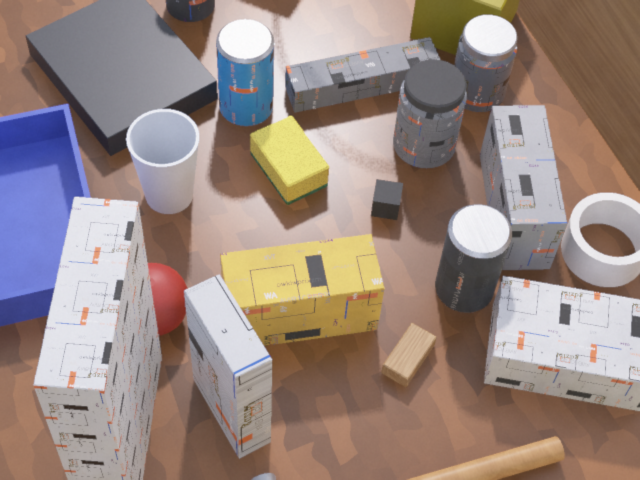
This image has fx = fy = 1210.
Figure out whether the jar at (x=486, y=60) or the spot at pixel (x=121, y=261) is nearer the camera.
spot at pixel (x=121, y=261)
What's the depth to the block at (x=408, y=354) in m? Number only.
1.27
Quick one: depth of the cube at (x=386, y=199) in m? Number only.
1.36
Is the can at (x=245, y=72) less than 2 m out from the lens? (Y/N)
Y.
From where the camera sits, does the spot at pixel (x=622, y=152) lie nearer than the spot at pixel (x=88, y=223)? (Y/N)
N.
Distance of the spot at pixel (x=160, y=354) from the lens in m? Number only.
1.27
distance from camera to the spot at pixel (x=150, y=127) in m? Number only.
1.33
